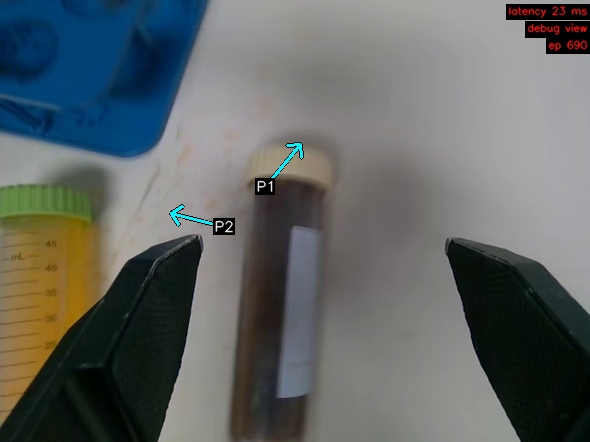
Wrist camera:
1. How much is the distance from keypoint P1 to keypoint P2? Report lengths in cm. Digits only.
6.8
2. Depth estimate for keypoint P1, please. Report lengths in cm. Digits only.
17.2
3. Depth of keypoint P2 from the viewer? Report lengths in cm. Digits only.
16.7
